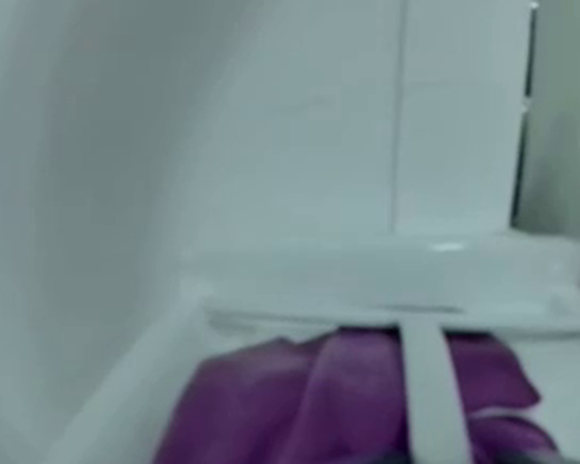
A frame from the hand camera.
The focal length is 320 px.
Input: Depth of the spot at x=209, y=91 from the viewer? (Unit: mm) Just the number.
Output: 260
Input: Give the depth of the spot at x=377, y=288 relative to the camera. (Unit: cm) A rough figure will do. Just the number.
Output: 19
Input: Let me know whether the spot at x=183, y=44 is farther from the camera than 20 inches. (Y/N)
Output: N
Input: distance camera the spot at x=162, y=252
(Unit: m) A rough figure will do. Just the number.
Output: 0.30
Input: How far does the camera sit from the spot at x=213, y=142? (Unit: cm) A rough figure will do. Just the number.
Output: 28
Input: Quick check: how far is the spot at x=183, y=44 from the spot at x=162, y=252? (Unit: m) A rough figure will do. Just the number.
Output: 0.16
